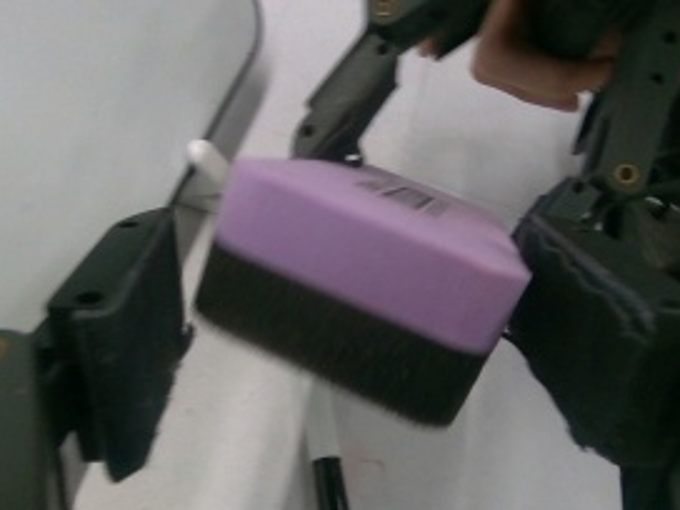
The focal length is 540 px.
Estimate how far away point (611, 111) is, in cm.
12.9
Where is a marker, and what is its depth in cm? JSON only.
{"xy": [331, 501], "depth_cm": 17.5}
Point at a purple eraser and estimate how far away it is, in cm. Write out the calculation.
Location: (366, 266)
Edge pixels: (221, 206), (495, 339)
Apparent size = √((495 - 221)² + (339 - 206)²) = 305 px
Real size ≈ 5.5 cm
Depth = focal length · real size / apparent size = 540 · 5.5 / 305 = 9.7 cm
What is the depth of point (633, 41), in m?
0.13
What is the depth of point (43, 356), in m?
0.08
